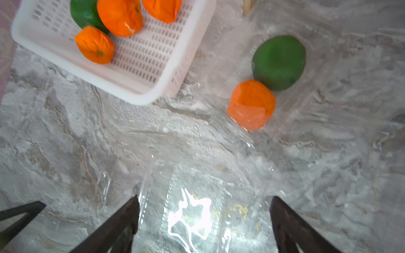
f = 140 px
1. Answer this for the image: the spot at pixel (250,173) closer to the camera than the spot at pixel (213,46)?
yes
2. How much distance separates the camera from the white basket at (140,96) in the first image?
176 mm
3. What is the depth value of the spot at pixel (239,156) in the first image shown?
240 mm
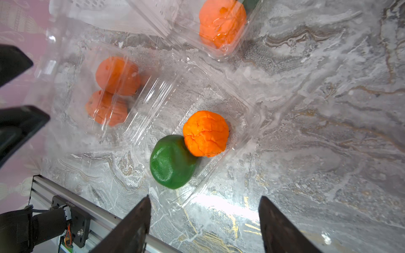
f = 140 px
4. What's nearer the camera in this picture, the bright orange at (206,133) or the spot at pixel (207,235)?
the bright orange at (206,133)
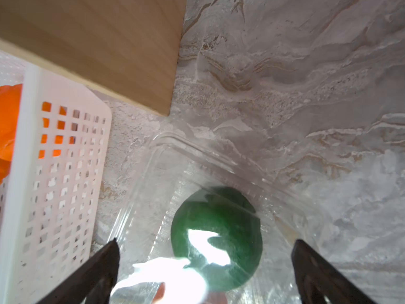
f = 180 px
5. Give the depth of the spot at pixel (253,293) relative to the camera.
169 mm
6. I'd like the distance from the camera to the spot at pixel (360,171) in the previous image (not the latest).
153 mm
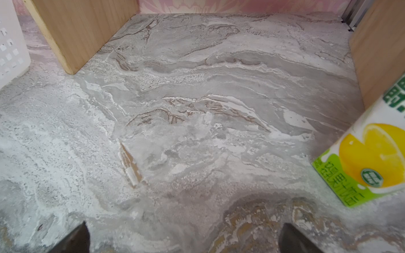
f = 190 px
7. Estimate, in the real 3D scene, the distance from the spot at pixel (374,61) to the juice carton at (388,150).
170 mm
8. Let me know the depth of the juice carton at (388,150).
135 mm
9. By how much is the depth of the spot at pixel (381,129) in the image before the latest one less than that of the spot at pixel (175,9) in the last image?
243 mm
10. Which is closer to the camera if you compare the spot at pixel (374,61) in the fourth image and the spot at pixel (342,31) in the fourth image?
the spot at pixel (374,61) in the fourth image
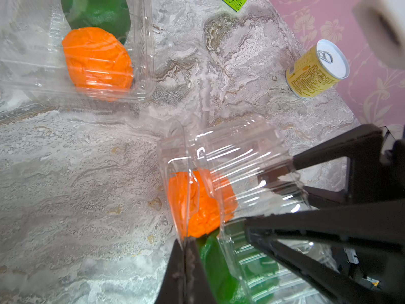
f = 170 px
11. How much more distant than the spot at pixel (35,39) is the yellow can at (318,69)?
124 mm
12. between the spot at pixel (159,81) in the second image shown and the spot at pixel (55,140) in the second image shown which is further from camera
the spot at pixel (55,140) in the second image shown
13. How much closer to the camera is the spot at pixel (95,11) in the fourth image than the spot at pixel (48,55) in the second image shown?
300 mm
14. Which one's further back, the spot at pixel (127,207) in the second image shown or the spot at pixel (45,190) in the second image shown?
the spot at pixel (45,190) in the second image shown
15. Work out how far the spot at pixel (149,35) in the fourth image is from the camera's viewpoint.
327 mm
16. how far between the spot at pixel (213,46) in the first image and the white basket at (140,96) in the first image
178 mm
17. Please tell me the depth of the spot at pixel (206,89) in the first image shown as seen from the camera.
270 mm
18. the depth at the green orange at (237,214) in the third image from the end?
122 mm
